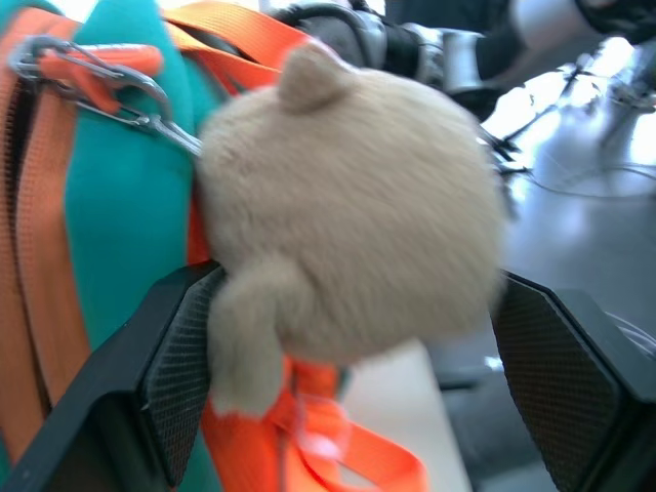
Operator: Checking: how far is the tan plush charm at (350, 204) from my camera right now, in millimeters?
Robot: ~85 mm
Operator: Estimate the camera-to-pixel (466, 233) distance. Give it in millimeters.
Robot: ~83 mm
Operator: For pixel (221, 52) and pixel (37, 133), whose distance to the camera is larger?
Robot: pixel (221, 52)
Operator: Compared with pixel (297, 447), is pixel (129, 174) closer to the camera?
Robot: yes
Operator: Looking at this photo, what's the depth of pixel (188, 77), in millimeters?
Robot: ~103 mm
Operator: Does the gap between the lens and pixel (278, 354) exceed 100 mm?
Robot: no
